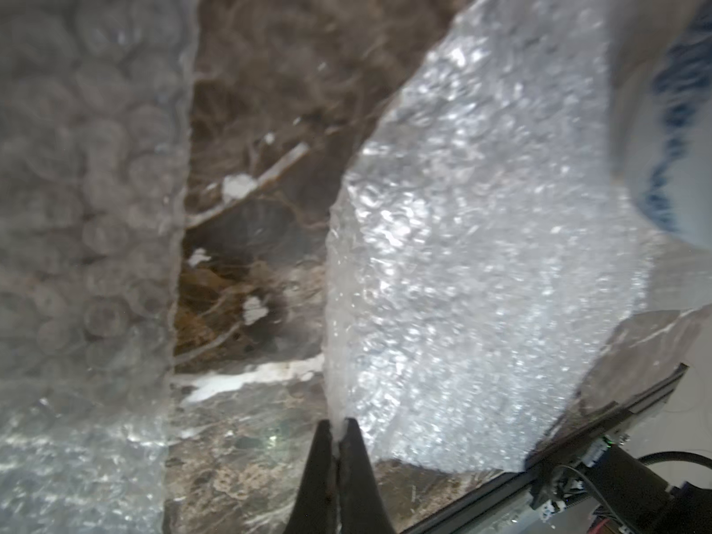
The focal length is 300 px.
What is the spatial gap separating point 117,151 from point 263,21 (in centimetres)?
4.6

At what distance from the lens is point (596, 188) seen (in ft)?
0.52

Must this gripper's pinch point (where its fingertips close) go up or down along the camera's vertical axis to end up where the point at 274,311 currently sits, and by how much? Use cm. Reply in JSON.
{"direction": "up", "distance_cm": 3.6}

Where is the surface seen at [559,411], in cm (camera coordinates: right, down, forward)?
(19.0, 12.8, 29.7)

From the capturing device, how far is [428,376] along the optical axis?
0.512 ft

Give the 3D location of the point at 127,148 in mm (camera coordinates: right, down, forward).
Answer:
(-54, -26, 67)

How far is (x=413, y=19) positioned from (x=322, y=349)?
0.11 metres

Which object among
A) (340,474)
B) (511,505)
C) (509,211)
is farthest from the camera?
(511,505)

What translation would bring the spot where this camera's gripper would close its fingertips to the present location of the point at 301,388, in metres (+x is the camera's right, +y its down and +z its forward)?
(-0.016, -0.003, 0.029)

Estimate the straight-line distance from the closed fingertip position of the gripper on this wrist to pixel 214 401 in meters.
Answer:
0.05

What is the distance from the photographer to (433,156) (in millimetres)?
112

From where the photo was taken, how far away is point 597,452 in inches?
14.18

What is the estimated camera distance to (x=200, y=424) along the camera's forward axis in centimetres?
10.5

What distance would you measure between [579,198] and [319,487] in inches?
6.50

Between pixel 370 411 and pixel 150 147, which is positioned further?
pixel 370 411

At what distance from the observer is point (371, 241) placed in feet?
0.38

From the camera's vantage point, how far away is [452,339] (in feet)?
0.49

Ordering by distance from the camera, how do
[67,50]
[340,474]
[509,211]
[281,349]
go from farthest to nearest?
[509,211]
[281,349]
[340,474]
[67,50]

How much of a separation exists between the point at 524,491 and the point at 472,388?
9.50 inches

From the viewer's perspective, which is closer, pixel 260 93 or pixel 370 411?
pixel 260 93

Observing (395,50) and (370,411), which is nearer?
(395,50)

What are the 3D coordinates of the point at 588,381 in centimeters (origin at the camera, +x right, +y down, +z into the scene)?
(22.5, 10.4, 30.9)

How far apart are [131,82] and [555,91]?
14.6 centimetres

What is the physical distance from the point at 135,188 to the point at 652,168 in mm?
185

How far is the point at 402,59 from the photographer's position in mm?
96

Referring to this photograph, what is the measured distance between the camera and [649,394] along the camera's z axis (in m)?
0.48

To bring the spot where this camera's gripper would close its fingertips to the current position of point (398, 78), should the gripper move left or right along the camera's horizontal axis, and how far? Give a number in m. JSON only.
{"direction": "right", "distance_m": 0.020}
